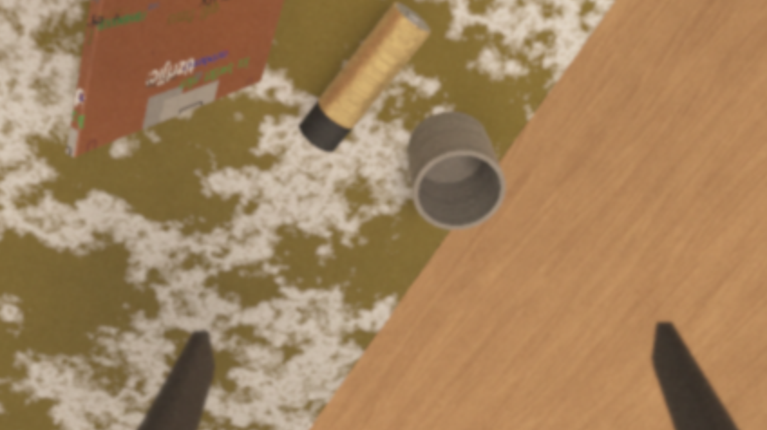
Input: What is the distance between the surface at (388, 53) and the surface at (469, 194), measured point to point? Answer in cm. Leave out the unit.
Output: 7.6
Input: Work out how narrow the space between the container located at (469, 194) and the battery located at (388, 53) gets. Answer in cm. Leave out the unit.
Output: 2.5
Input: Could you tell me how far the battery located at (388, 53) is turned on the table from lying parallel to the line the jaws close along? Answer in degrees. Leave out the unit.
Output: 50
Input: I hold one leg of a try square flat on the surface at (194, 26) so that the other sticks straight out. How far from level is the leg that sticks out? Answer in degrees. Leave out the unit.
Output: 30
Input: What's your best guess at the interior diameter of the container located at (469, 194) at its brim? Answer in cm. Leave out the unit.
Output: 3.4
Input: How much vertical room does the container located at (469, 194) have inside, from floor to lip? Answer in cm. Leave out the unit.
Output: 3.3
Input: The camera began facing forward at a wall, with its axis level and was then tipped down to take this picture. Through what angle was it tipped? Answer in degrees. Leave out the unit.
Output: 56
